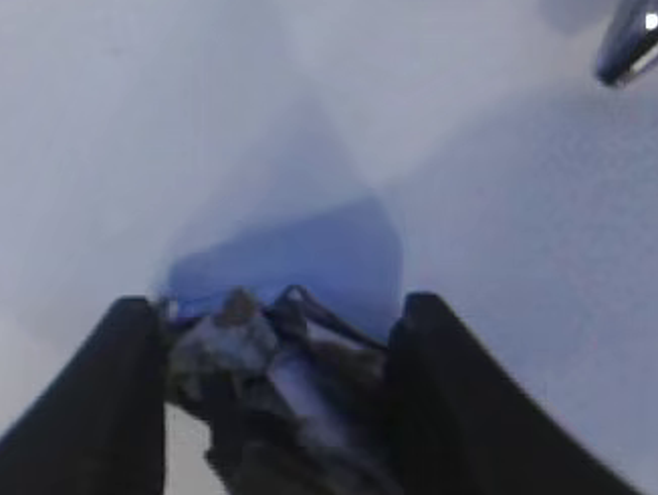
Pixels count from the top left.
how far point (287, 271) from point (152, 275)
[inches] 0.7
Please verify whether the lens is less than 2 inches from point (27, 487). No
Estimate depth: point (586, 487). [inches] 3.2
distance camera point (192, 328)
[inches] 4.7
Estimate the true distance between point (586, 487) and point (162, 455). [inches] 2.1
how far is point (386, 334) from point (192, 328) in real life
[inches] 1.0
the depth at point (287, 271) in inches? 4.9
